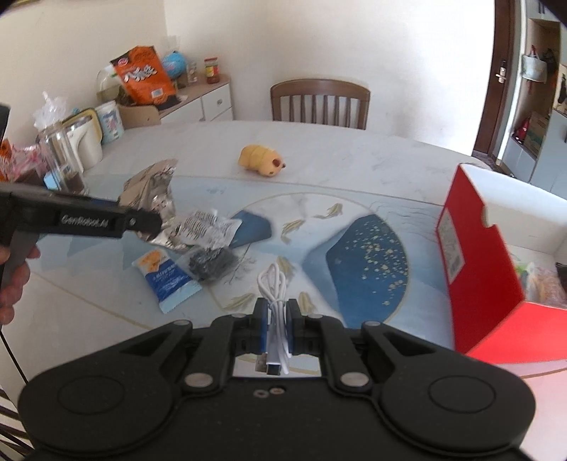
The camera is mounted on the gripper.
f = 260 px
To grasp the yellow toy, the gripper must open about 4 centimetres.
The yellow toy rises 5 centimetres from the table.
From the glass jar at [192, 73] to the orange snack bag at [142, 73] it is 57 centimetres.
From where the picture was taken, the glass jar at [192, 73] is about 112 centimetres away.
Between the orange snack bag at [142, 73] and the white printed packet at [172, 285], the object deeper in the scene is the orange snack bag.
